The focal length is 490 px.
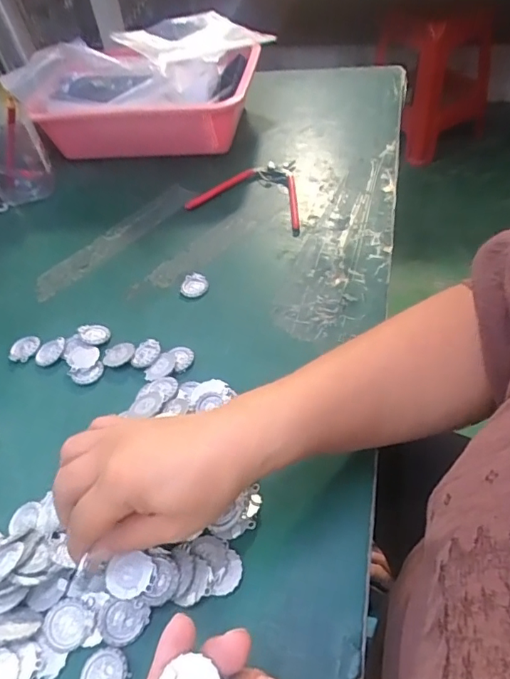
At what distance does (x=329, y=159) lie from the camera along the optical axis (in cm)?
62.2

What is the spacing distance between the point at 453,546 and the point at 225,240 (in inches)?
15.76

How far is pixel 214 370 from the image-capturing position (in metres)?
0.43

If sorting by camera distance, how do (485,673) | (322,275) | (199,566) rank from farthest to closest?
1. (322,275)
2. (199,566)
3. (485,673)

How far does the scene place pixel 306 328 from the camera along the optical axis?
44.8 centimetres

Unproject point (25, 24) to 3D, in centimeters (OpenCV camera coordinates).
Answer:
(-31.7, -43.5, 68.2)

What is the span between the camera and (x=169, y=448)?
26.4 cm

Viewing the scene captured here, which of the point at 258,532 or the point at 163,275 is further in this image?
the point at 163,275

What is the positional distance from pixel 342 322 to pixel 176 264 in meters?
0.19

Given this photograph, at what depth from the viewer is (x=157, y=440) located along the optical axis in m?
0.27

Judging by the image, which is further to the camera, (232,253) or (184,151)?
(184,151)

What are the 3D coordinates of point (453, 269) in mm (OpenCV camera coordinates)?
(645, -228, 1607)

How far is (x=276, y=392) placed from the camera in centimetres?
30.4

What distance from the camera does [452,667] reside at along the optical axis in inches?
7.89

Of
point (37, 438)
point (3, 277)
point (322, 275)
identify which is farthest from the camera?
point (3, 277)

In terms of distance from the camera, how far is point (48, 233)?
0.60m

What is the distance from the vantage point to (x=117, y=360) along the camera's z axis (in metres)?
0.44

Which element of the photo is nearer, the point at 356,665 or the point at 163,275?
the point at 356,665

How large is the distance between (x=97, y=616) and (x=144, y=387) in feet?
0.56

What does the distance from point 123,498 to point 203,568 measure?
8.9 centimetres

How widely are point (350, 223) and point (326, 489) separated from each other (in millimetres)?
309

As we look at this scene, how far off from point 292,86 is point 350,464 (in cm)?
66.0

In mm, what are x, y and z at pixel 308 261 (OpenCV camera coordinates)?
(54, -80, 504)
